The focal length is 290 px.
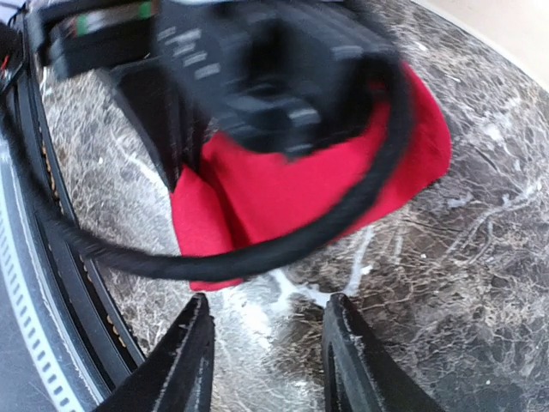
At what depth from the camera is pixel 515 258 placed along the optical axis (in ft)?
0.380

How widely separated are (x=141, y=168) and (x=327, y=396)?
0.172 metres

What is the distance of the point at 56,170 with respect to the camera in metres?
0.206

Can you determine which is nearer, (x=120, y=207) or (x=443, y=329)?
(x=443, y=329)

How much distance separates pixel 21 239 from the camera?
199 mm

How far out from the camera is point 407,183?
0.131 m

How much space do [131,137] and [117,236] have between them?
69mm

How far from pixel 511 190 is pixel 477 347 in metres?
0.086

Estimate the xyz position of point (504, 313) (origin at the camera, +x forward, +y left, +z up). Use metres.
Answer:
(0.112, -0.126, -0.056)

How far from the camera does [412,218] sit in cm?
13.5

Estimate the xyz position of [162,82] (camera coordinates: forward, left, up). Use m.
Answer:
(0.097, 0.038, 0.046)

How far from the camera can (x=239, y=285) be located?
5.92 inches

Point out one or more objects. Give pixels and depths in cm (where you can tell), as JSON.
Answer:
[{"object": "socks", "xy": [291, 184], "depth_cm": 14.7}, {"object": "blurred black cable", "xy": [257, 251]}]

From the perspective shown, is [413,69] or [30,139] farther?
[30,139]

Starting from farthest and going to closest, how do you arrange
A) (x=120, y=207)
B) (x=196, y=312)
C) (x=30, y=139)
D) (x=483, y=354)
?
(x=30, y=139) → (x=120, y=207) → (x=483, y=354) → (x=196, y=312)

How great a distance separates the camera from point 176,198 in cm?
14.3

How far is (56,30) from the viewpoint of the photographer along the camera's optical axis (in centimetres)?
6.3
